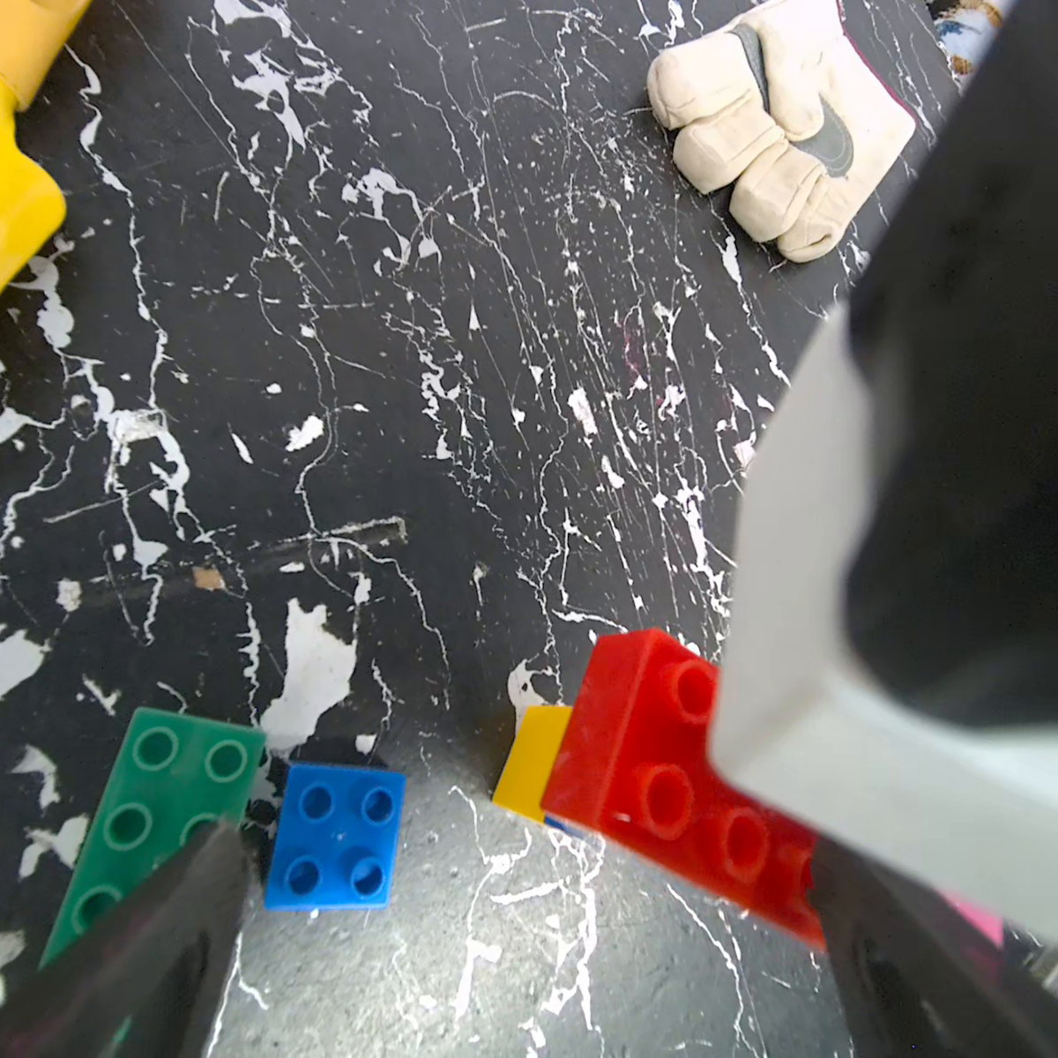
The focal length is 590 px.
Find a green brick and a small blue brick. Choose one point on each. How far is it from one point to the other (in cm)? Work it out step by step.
Green brick: at (183, 773), depth: about 14.3 cm
Small blue brick: at (336, 839), depth: about 15.4 cm
Gap in the image plane: about 3.9 cm
Depth gap = 15.4 - 14.3 = 1.1 cm
Total distance = sqrt(gap in the image plane^2 + depth gap^2) = sqrt(3.9^2 + 1.1^2) = 4.1 cm
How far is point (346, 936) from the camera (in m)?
0.167
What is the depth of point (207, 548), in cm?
17.6
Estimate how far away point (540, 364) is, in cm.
24.6
